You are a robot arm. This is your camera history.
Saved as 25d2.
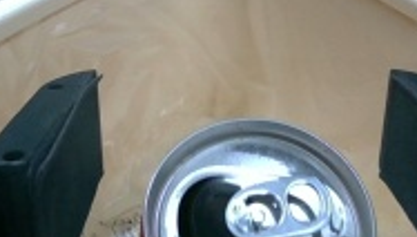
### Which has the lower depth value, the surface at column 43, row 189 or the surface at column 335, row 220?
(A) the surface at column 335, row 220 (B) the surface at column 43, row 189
(B)

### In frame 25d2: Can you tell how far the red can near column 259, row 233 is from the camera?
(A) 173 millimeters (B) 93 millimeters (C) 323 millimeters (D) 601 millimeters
(B)

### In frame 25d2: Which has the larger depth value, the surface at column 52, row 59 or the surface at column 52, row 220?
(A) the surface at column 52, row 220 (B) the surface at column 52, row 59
(B)

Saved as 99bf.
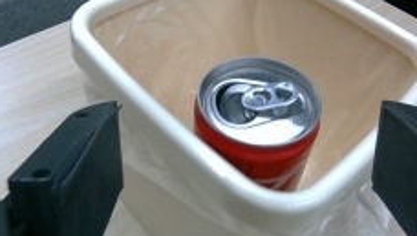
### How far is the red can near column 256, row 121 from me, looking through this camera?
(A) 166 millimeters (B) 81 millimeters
(A)

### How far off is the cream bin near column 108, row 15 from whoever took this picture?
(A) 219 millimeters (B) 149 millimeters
(A)

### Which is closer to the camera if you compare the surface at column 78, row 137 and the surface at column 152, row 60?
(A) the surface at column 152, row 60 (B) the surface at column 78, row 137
(B)

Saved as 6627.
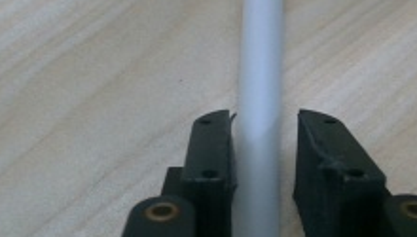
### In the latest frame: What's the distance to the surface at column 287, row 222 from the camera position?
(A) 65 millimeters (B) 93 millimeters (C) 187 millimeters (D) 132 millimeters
(B)

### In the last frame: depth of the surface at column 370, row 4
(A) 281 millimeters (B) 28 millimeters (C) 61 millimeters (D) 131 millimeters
(D)

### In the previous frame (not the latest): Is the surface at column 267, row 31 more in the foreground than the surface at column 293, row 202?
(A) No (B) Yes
(A)

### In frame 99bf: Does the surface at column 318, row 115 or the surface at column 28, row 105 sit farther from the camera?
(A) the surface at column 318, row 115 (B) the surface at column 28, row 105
(B)

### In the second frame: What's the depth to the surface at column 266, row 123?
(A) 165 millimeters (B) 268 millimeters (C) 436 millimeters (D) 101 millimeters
(A)

